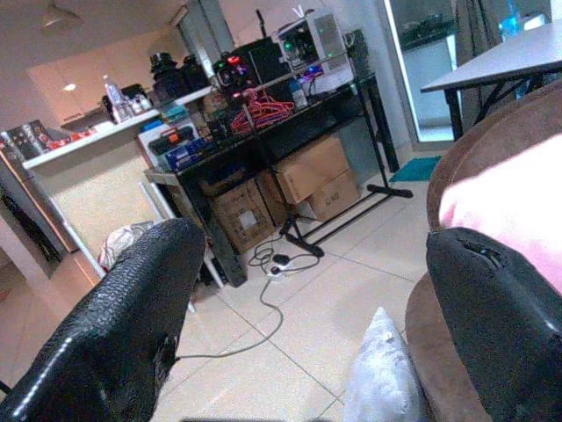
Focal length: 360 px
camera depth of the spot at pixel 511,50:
45.5 in
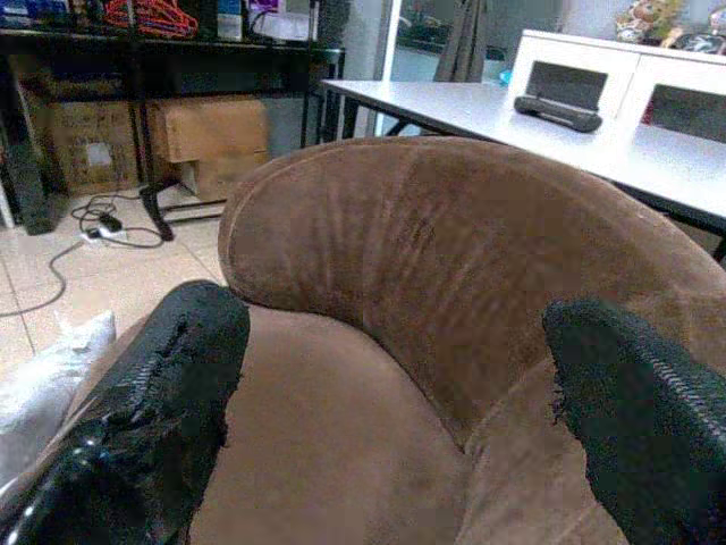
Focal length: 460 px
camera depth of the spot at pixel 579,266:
21.1 in
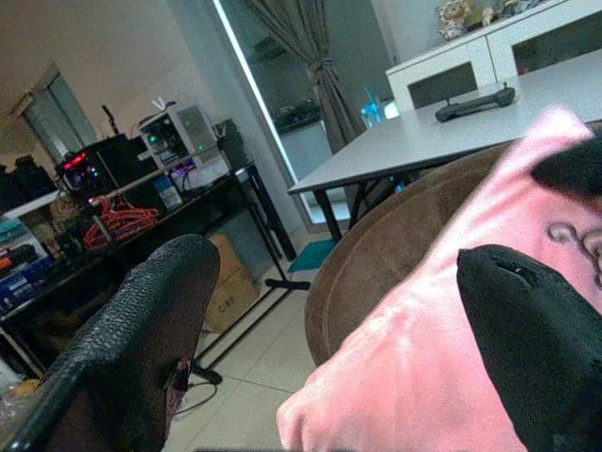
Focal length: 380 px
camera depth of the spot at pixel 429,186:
29.4 in
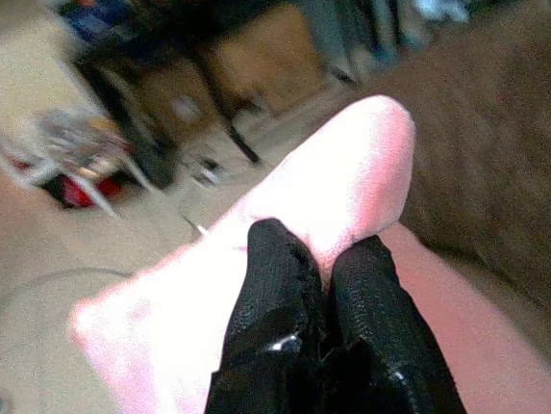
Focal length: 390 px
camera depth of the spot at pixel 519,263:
20.8 in
